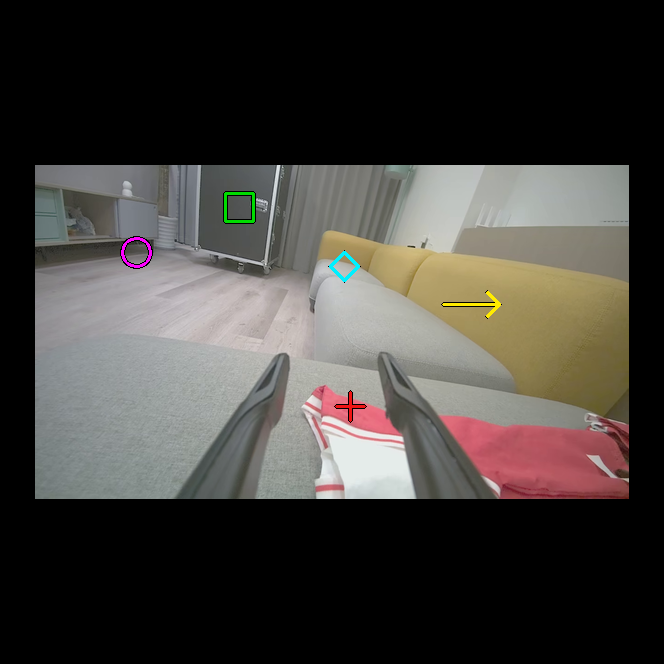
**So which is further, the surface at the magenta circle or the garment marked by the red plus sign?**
The surface at the magenta circle, by depth.

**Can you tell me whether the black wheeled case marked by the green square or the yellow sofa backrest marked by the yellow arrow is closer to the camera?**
The yellow sofa backrest, it seems.

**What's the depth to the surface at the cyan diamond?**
The camera is 2.16 m from the surface at the cyan diamond.

